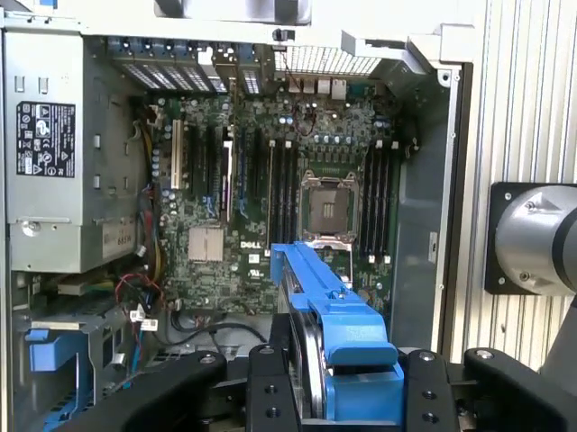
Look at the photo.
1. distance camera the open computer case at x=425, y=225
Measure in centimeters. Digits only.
39.1
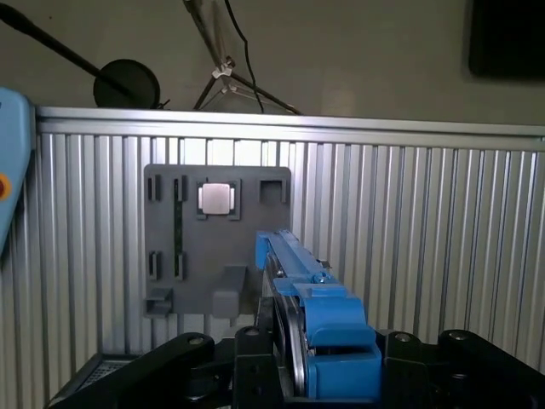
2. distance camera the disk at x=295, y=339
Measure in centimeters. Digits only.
11.9
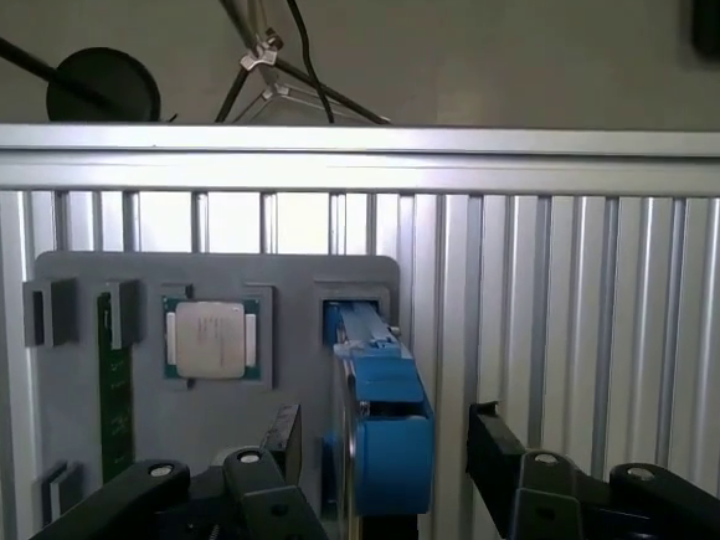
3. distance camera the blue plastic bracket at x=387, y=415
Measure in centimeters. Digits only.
13.5
